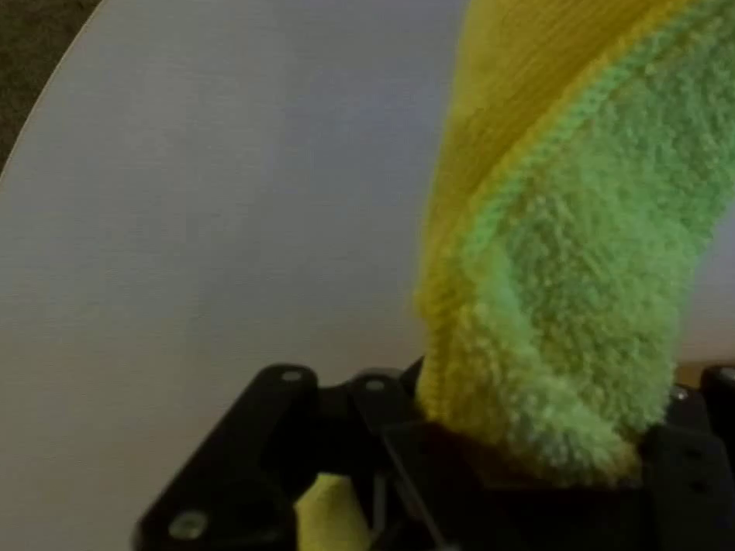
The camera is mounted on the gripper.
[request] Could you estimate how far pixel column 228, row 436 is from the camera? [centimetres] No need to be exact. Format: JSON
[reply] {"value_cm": 10}
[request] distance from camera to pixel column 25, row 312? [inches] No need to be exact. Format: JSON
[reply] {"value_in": 18}
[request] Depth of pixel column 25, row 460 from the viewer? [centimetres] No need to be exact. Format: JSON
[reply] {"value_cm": 52}
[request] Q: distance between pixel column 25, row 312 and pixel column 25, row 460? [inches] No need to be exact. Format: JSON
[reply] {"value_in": 6}
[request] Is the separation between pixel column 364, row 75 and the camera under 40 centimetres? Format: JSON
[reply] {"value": true}
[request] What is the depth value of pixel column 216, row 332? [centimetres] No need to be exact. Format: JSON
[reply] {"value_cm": 43}
